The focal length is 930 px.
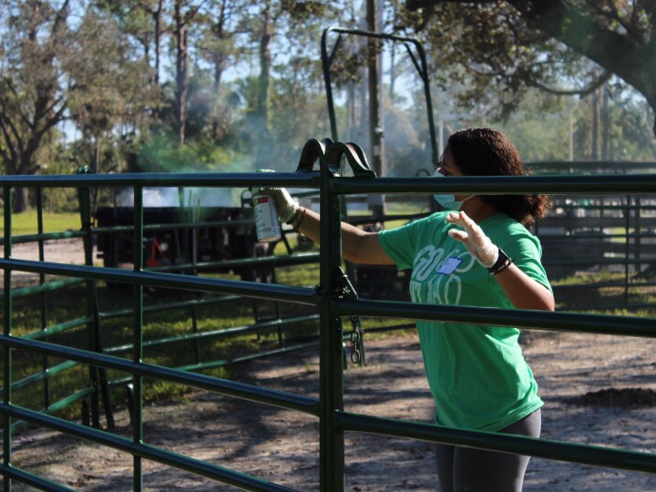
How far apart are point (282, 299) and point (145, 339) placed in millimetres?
6558

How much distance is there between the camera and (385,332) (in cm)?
951

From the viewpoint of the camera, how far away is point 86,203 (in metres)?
5.62

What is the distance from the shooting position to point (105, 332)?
9421 millimetres

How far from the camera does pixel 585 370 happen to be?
7.57 metres

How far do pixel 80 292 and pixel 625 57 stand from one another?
889 cm

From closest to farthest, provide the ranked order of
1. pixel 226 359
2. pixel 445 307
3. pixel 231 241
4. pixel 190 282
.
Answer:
pixel 445 307, pixel 190 282, pixel 226 359, pixel 231 241

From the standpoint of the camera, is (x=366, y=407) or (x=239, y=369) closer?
(x=366, y=407)

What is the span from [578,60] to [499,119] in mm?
3213

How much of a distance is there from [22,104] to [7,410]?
137 ft

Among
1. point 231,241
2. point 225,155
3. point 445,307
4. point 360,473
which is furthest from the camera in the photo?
point 225,155

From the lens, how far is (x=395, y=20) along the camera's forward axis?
16.1 metres

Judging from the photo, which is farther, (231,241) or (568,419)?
(231,241)

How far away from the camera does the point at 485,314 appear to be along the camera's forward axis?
2014mm

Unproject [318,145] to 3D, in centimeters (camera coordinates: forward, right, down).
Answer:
(231, -2, -25)

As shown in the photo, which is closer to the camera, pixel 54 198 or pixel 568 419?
pixel 568 419

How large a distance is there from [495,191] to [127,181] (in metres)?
1.31

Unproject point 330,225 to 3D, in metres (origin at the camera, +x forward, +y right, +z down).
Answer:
(2.26, 0.01, -0.05)

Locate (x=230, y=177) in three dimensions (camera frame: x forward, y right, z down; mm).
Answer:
(2542, -267, -187)

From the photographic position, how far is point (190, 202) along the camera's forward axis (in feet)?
41.4

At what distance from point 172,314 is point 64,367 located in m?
5.22

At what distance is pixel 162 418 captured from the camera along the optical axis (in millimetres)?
6187

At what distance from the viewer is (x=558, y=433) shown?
18.4 feet
